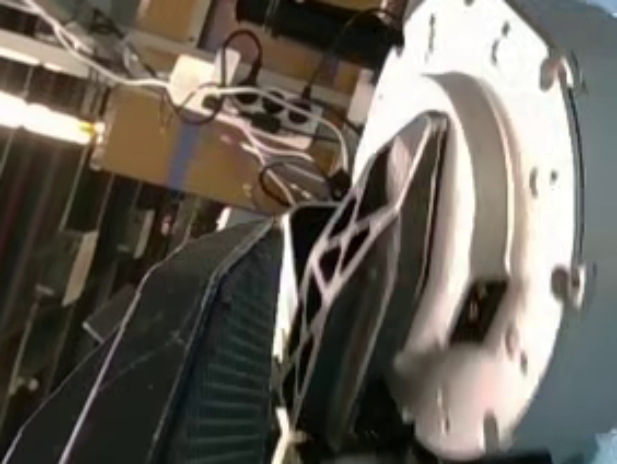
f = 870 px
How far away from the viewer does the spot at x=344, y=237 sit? 16.3 centimeters.
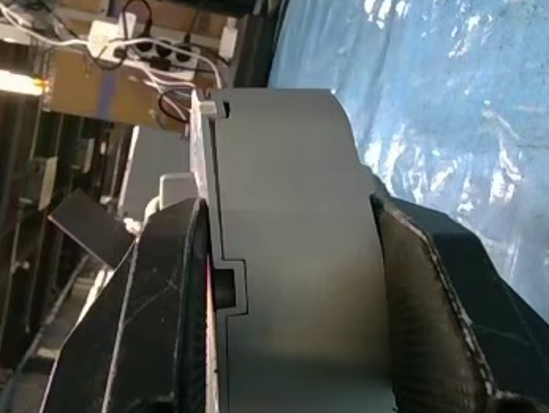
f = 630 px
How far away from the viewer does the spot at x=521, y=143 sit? 24.8 centimeters.
